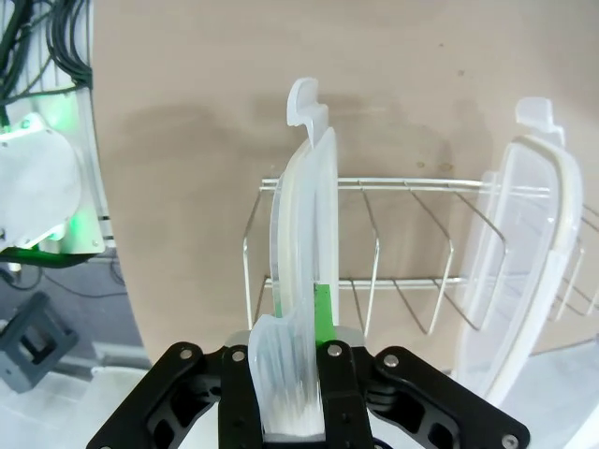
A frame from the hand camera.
**What's the camera's distance to the surface at column 414, row 370? Measure in cm. Just the number.**
9.3

**i need the depth for the surface at column 511, row 43
Measure in cm. Just the number.**
20.9

**What depth does the camera see the surface at column 284, row 35 at? Measure in cm. Just the number.**
21.6

**Give me the depth of the surface at column 198, row 141. Measure in cm. Just the number.**
24.8

**So how far away from us is the surface at column 137, row 267 in this picture? Measure in cm. Just the number.**
29.1

**How far from the surface at column 218, row 143 is the surface at column 198, row 141? Measure in cm. Just the number.**
1.6

